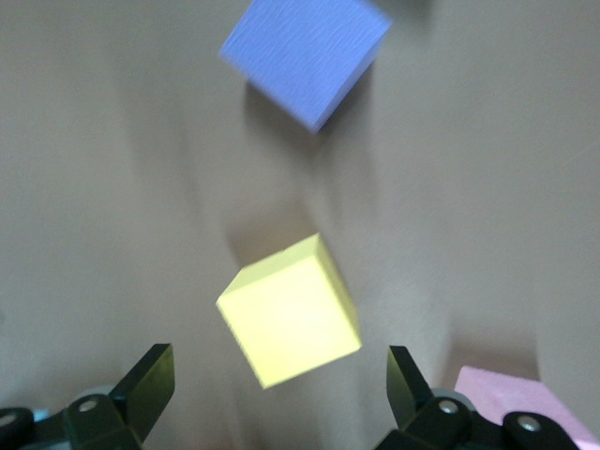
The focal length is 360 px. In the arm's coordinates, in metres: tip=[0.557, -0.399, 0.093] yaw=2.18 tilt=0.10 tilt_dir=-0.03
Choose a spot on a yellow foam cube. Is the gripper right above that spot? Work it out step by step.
Yellow foam cube: at (288, 309)
Going straight down, the gripper lands at: (288, 326)
Gap right in the picture ≈ 0.000 m
Gap up in the picture ≈ 0.011 m
Picture right, in the arm's axes = (cos(yaw), sin(yaw)) = (cos(2.18), sin(2.18)) = (-0.572, 0.820)
Picture up, in the arm's axes = (-sin(yaw), cos(yaw)) = (-0.820, -0.572)
Move = gap right × picture right + gap up × picture up = 0.000 × (-0.572, 0.820) + 0.011 × (-0.820, -0.572) = (-0.009, -0.006) m
New position = tip + move = (0.557, -0.399) + (-0.009, -0.006) = (0.548, -0.405) m
Distance to move = √((-0.009)² + (-0.006)²) = 0.011 m
Lined up (within 0.02 m)? 0.011 < 0.02, so yes
